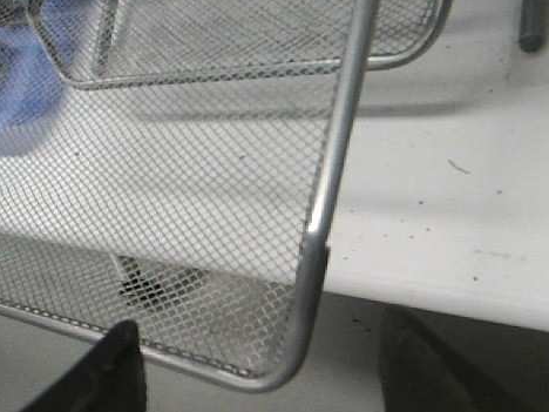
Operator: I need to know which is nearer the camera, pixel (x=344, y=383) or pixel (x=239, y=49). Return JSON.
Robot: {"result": "pixel (x=239, y=49)"}
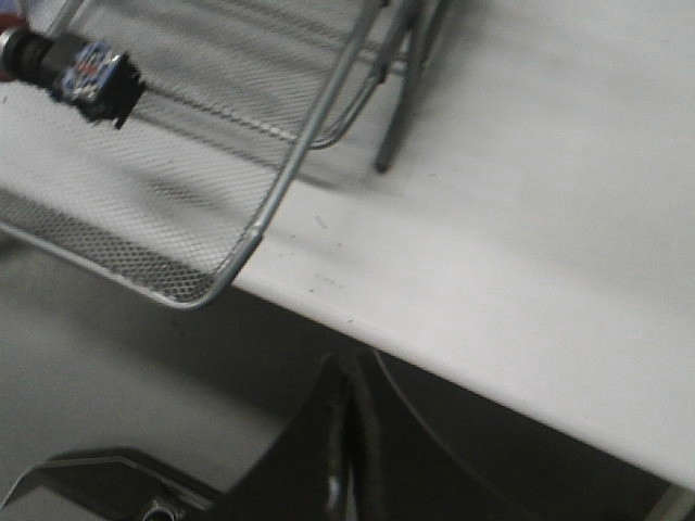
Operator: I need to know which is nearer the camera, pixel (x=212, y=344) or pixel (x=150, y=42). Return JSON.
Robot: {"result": "pixel (x=150, y=42)"}
